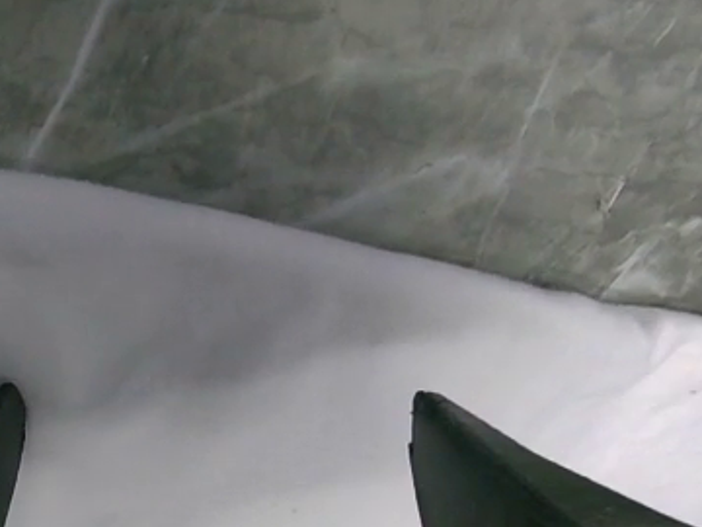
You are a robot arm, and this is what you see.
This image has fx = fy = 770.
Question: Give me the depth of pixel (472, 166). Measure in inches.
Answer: ~6.5 inches.

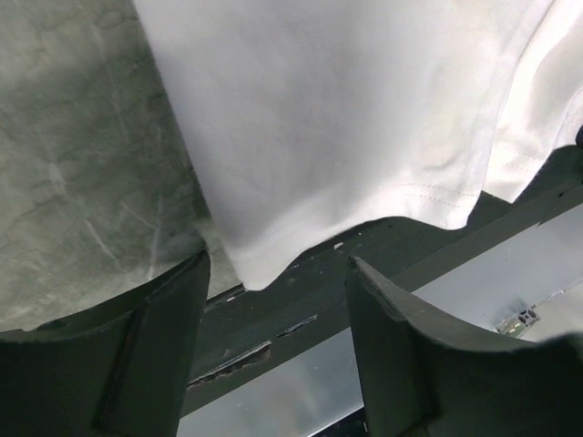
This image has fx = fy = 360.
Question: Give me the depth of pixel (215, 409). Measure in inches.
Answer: ~11.4 inches.

